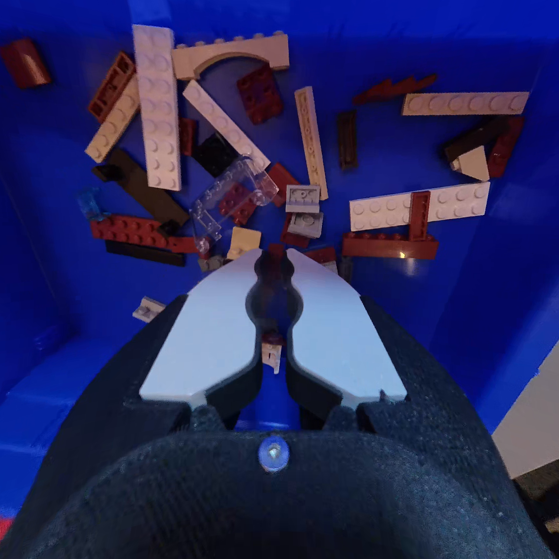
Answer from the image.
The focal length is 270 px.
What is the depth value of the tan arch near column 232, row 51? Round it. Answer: Roughly 4 inches from the viewpoint.
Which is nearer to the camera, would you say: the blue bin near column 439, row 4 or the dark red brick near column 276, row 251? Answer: The blue bin is nearer.
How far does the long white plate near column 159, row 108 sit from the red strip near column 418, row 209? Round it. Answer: Just about 5 inches.
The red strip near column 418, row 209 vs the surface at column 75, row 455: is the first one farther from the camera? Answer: yes
